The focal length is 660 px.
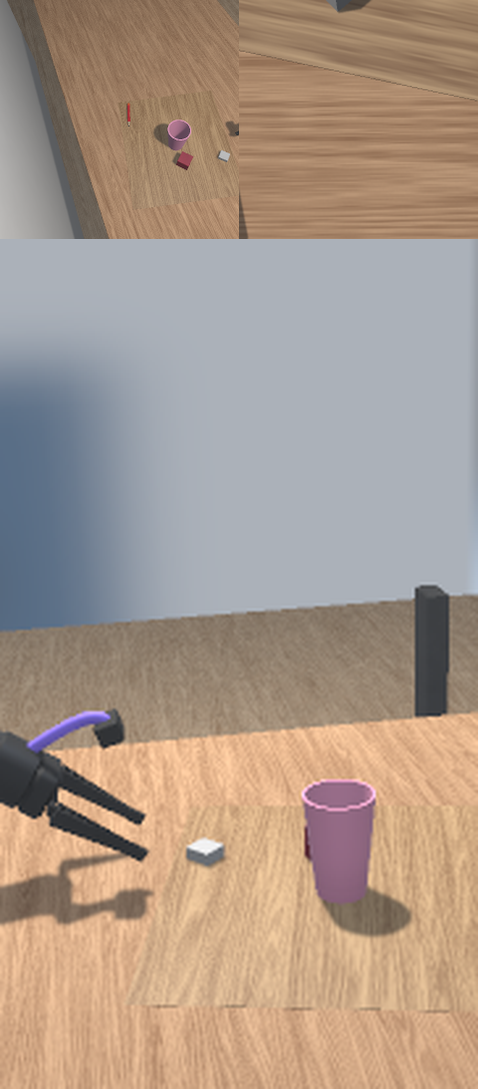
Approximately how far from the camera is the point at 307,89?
16.3 cm

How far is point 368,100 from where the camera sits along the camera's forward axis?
0.529ft

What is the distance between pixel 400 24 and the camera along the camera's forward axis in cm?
16.6

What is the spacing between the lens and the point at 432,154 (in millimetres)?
157
